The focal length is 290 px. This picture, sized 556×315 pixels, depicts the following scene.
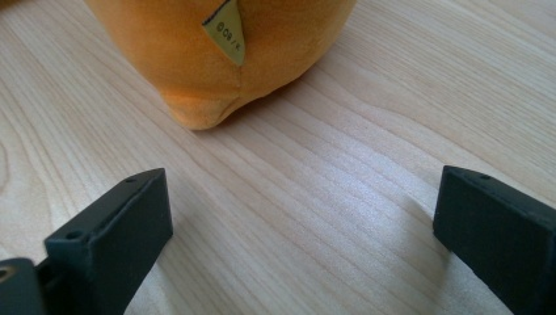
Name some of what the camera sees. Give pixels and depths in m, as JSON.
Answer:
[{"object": "plush", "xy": [217, 53], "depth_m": 0.077}]

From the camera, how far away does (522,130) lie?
0.382 feet

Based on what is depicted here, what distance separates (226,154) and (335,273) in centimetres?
5.7

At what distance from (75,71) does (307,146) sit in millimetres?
110

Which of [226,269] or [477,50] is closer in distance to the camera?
[226,269]

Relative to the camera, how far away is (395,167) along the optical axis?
10.8cm

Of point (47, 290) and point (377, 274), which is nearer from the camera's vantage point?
point (47, 290)

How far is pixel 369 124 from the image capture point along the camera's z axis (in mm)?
117

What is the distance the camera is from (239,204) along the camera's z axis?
10.1 cm

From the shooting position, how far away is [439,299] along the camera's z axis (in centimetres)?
8.7

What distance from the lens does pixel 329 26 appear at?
0.088 meters

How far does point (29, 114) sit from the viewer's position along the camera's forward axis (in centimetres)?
11.7

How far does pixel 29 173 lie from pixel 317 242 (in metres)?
0.108

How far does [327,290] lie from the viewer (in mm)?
88

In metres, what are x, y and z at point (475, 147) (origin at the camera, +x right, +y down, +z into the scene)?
(0.079, -0.004, 0.112)

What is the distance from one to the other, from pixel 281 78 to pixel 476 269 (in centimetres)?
7.7

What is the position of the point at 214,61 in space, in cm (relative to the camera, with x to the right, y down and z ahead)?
(-1.8, -2.7, 7.9)

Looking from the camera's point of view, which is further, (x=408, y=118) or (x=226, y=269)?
(x=408, y=118)
